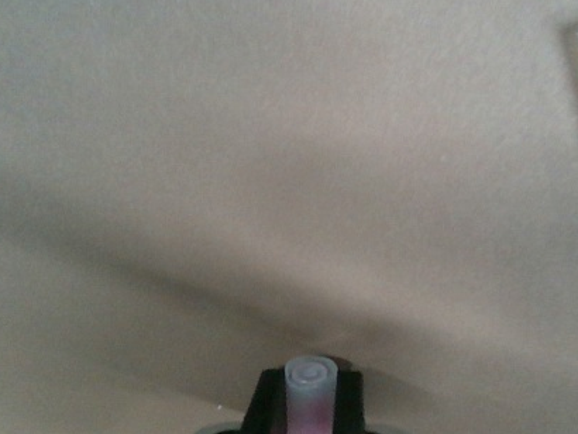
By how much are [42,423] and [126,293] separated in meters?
0.057

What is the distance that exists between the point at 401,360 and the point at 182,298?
2.56 inches

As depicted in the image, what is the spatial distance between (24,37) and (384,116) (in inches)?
3.64

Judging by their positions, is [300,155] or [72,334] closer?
[300,155]

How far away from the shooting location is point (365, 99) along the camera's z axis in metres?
0.134

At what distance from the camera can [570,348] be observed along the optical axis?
0.473 ft

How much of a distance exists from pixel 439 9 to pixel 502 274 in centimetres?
7.0

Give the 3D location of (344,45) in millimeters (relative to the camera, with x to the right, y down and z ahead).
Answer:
(14, -41, 131)

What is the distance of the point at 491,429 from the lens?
0.512 ft

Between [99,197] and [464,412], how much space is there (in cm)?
12.0

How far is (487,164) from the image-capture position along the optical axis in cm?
13.4

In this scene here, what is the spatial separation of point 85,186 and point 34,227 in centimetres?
2.1

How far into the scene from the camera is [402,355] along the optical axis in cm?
15.3

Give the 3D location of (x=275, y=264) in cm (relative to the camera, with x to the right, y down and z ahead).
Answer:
(-0.3, 1.3, 15.1)

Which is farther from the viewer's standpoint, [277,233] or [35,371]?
[35,371]

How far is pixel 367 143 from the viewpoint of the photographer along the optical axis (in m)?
0.137

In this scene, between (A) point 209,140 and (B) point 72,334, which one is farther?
(B) point 72,334

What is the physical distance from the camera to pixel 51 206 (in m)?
0.157

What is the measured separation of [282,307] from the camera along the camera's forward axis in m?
0.155

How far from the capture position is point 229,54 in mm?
137

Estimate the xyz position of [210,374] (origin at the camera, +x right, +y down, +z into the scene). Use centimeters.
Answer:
(-2.3, 4.7, 16.6)
